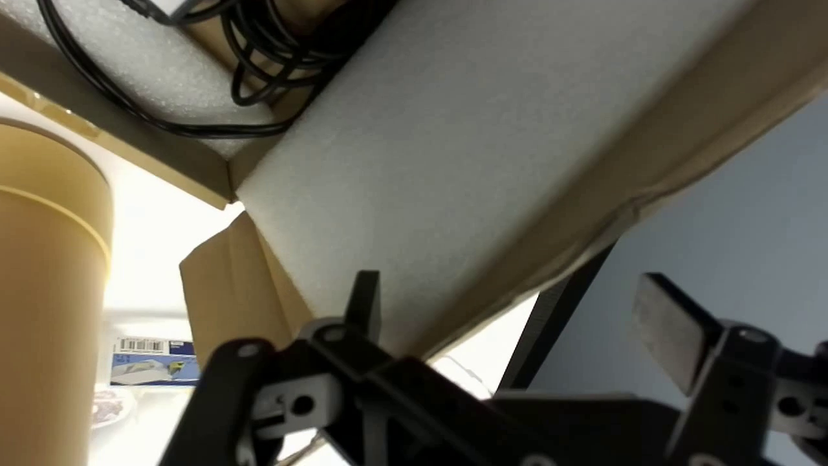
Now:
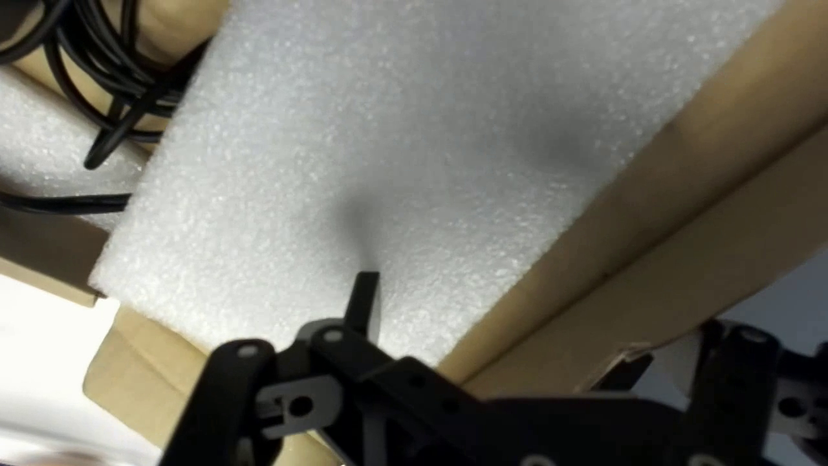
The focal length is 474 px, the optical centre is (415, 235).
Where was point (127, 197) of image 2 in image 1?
[250, 112]
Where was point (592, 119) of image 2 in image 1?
out of view
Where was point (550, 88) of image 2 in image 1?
out of view
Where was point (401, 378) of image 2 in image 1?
on the gripper
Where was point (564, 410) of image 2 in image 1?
on the gripper
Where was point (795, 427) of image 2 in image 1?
on the gripper
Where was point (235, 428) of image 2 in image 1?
on the gripper
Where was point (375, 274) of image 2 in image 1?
on the gripper
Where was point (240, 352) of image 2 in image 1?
on the gripper
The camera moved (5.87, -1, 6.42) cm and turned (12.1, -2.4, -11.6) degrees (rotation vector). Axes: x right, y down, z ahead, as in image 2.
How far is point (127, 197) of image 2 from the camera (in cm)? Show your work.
In image 1: (250, 112)
Lens distortion: small
With the camera's turn undone = (250, 112) rotated by (-12.1, 2.4, 11.6) degrees = (294, 188)
Shift in x = 294 − 127 = 167 px
Pixels from centre = 294 − 415 = -121 px
Depth = (focal length × move right − pixels from centre × move ahead) / shift = (474 × 5.87 − (-121) × 6.42) / 167 = (2782.38 − (-776.82)) / 167 = 3559.2 / 167 = 21.3 cm
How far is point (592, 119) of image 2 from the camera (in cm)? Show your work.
In image 1: out of view, so can't triangulate
Estimated depth ≈ 14.7 cm
